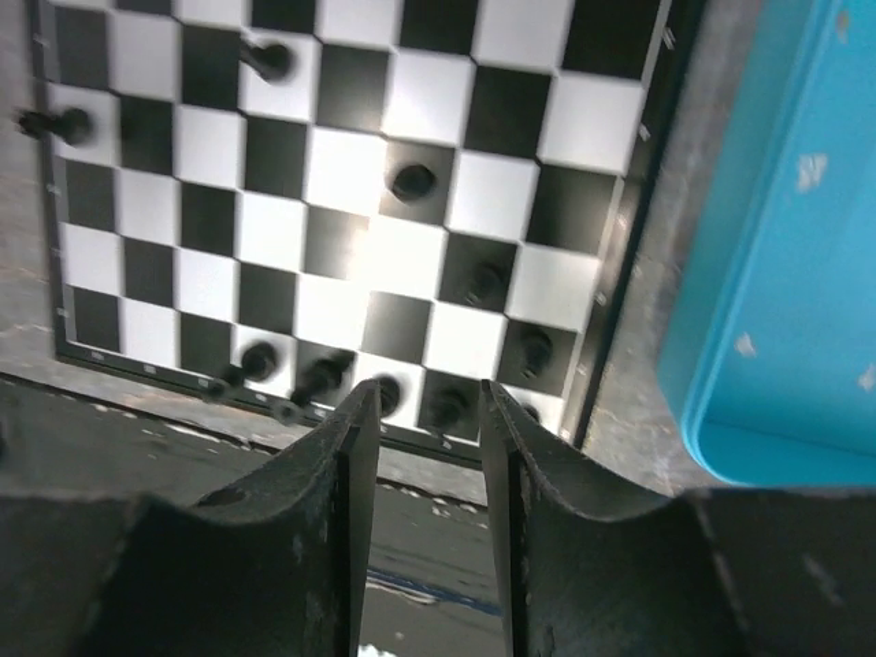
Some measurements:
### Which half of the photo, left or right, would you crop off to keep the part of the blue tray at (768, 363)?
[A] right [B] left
B

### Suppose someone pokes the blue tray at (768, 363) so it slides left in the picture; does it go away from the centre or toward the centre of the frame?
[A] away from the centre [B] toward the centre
B

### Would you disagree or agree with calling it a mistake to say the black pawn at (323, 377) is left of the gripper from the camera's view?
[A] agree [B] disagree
B

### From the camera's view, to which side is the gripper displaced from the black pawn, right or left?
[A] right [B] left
A

